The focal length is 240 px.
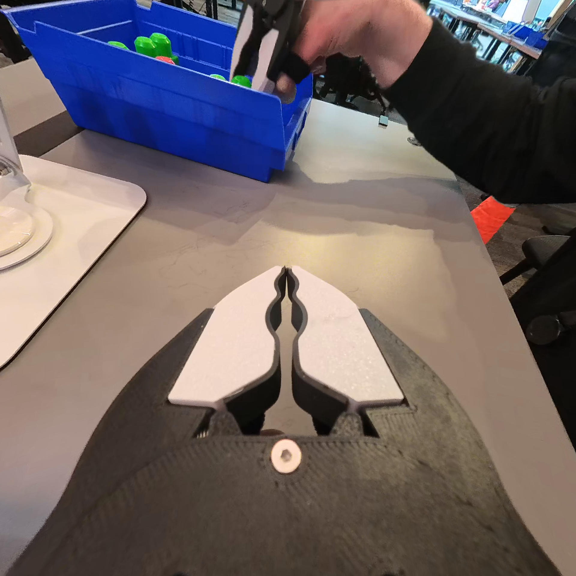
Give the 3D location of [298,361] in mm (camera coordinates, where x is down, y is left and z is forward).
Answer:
(22, -3, 74)

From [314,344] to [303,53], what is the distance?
1.146 ft

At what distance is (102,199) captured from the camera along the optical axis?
25.3 cm

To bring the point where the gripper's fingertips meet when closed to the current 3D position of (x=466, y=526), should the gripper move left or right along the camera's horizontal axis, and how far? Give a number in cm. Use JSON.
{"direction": "right", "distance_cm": 3.0}

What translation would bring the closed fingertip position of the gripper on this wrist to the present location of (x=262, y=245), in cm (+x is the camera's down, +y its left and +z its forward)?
(-3.6, 2.8, 12.0)

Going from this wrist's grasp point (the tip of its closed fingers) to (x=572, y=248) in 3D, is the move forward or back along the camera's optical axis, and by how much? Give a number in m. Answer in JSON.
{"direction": "forward", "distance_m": 0.139}

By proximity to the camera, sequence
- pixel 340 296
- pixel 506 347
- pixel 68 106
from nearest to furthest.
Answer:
1. pixel 340 296
2. pixel 506 347
3. pixel 68 106

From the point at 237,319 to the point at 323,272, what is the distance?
181 mm

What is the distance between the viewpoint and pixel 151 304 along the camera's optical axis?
0.203m

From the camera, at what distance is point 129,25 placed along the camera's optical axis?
1.180 feet

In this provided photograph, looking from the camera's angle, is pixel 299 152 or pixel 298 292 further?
pixel 299 152

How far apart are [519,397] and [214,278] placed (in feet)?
0.976

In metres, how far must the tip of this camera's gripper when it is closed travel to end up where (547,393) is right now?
0.276

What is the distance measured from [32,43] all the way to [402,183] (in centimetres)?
47.8

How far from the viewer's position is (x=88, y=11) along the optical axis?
11.90 inches

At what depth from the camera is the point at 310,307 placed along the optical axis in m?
0.096

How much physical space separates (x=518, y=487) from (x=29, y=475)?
31.7 centimetres

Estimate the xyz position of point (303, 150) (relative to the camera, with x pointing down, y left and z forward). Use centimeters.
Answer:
(-22.5, -2.6, 39.6)

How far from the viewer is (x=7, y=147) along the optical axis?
0.703 feet

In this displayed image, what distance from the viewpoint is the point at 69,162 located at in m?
0.280

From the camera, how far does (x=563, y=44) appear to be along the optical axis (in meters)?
1.578

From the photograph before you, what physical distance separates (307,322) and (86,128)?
0.424 m

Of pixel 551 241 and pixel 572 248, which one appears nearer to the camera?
pixel 572 248

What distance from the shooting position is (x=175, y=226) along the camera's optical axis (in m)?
0.255

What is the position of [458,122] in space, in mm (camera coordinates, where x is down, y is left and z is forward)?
(-218, -226, 319)

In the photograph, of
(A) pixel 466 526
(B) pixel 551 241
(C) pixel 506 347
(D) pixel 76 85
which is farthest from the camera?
(B) pixel 551 241

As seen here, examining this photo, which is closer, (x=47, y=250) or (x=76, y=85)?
(x=47, y=250)
